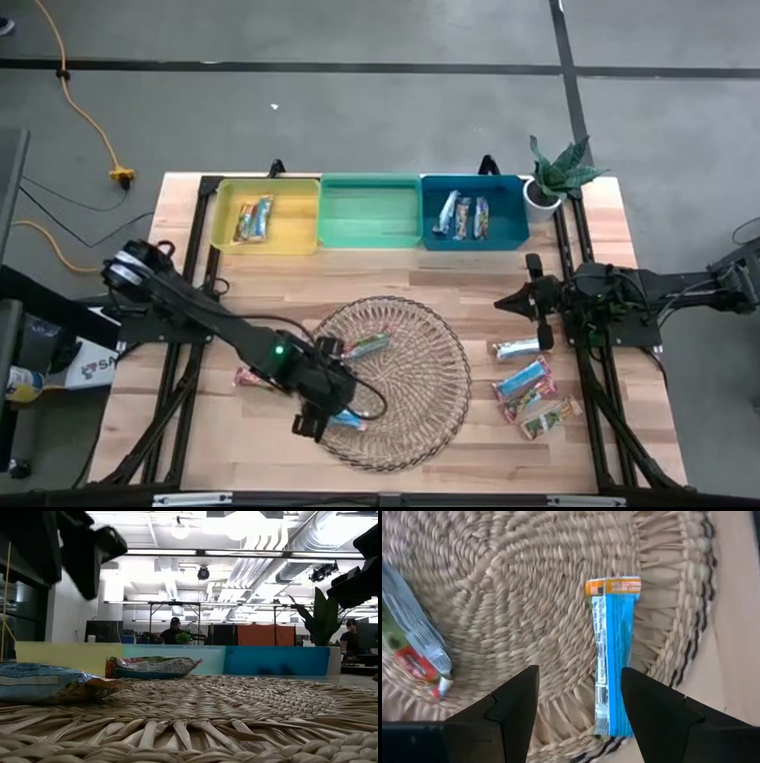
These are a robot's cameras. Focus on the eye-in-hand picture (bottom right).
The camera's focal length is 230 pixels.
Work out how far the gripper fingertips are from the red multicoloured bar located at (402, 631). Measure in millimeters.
140
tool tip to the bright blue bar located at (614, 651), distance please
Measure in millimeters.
67
